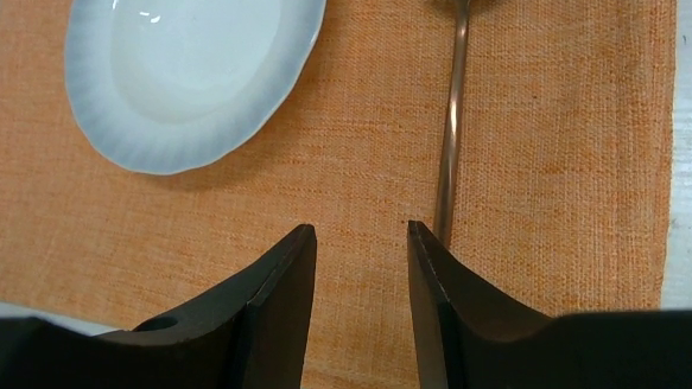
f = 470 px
Does the hand's line of travel pass the placemat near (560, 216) at a distance of 4.4 cm or less? (yes/no)
No
how far do the fingers have to go forward to get to the placemat
Measure in cm.
~2.6 cm
If you want to line up with the plate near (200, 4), is it a left or a right move?
Left
fingertips to the plate, forward component along the tool axis only, in cm?
~18.0 cm
